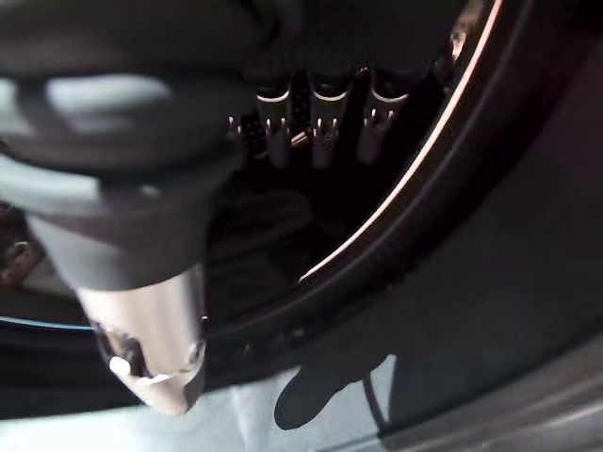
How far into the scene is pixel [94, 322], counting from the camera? 71 mm
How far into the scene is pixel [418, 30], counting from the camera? 64 mm
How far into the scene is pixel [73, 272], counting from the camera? 61 mm
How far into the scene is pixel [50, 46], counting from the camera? 39 mm
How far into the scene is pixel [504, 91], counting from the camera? 94 mm
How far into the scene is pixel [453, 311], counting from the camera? 104 mm
